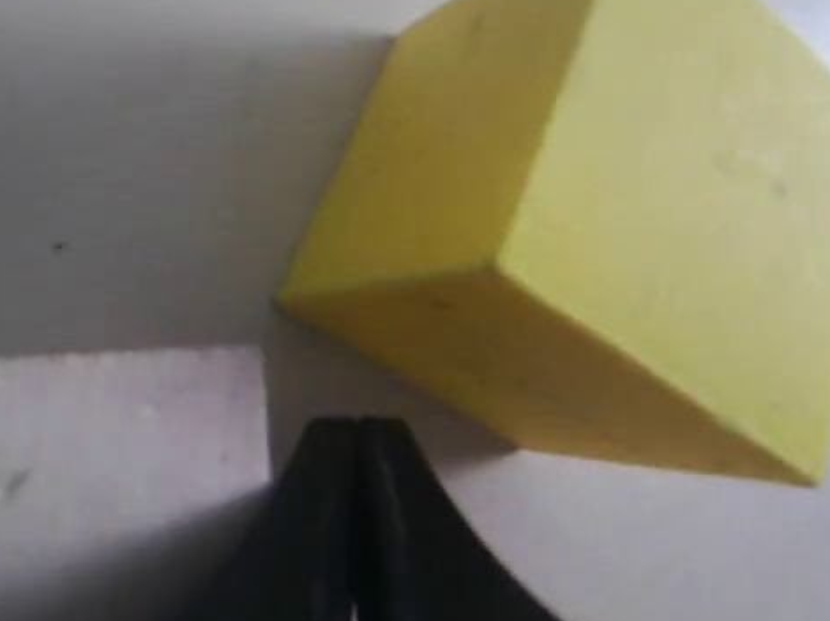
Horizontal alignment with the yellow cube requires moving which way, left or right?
Right
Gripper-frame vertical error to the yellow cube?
Up 1.5 inches
